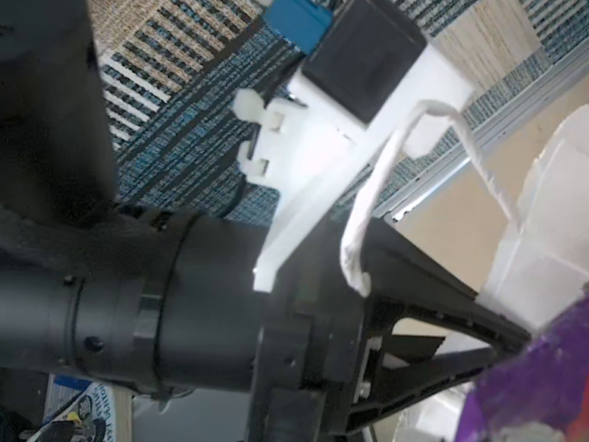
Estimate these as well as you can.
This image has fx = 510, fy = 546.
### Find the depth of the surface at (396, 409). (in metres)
Approx. 0.203 metres.

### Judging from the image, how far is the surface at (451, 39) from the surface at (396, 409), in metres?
Approx. 0.442 metres.

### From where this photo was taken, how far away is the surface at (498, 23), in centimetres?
Approx. 52.9 centimetres.

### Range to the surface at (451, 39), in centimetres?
Approx. 53.6 centimetres.

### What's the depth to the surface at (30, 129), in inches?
Approx. 5.5 inches.

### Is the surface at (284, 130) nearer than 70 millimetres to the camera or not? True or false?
False.

